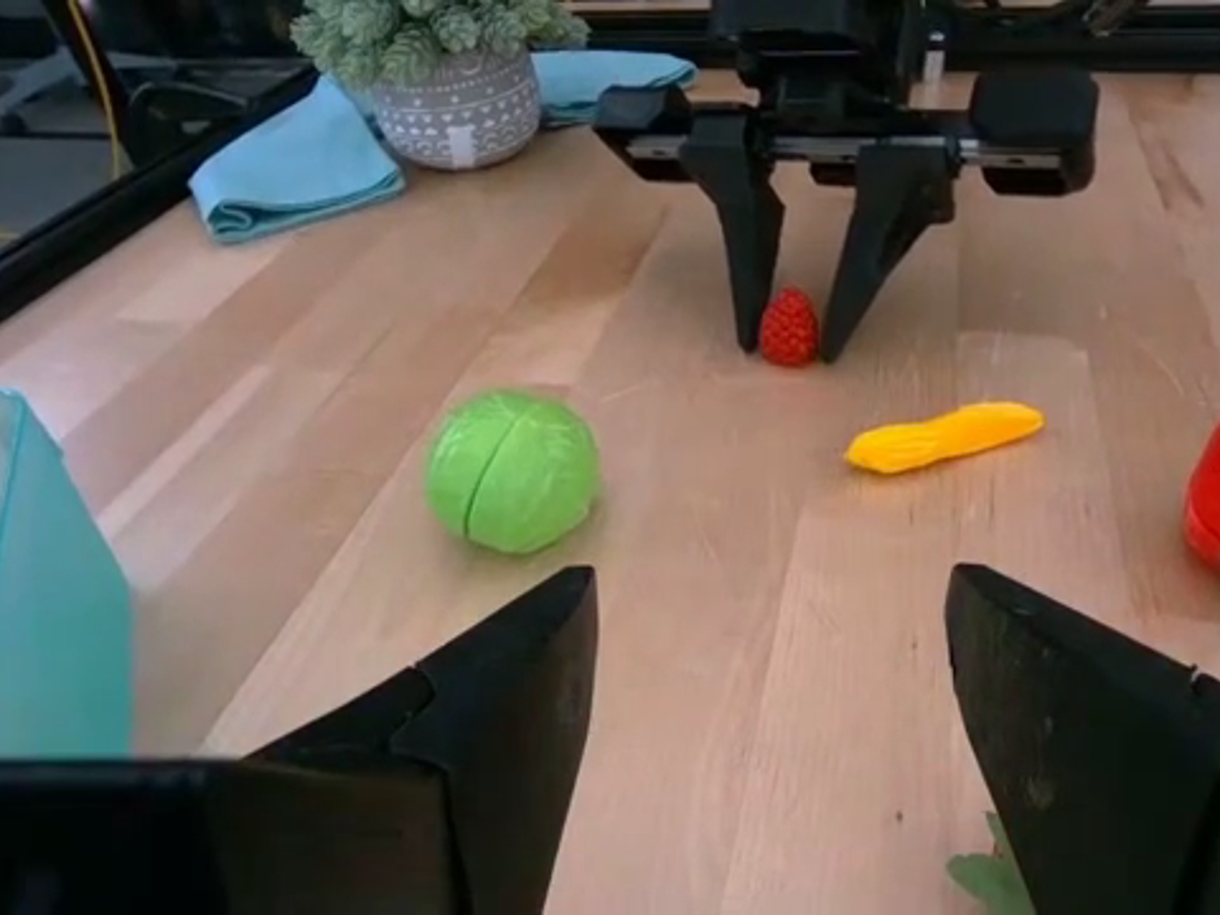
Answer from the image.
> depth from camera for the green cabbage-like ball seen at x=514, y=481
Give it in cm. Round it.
23 cm from the camera.
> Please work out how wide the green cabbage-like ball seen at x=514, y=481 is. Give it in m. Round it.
It's about 0.05 m across.
